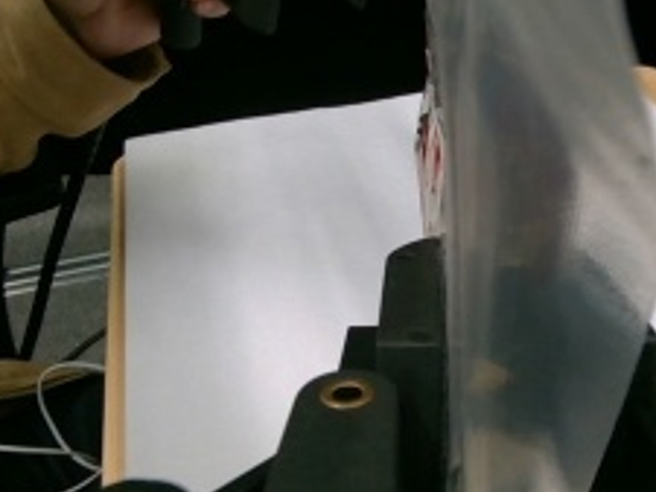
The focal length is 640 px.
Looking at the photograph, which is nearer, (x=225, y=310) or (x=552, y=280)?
(x=552, y=280)

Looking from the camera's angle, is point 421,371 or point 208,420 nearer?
point 421,371

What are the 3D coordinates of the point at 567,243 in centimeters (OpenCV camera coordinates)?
(2.3, 0.0, 5.8)

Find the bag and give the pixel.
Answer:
(537, 187)

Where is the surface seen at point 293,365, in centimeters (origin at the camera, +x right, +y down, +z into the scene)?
(-2.0, 7.3, 39.9)

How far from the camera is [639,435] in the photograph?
0.232ft

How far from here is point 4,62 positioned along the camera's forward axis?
41.1 centimetres

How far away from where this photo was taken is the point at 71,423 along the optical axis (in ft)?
1.557

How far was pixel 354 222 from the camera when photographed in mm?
494

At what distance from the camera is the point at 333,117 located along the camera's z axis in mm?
616

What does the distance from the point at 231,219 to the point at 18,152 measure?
5.79 inches

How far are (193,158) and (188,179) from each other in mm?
30

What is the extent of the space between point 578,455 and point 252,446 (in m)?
0.312

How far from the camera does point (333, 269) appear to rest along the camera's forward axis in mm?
458

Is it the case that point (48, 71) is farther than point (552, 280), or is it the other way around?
point (48, 71)

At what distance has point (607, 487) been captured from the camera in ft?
0.245

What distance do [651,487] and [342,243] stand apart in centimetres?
41.2

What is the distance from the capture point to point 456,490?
0.073 m
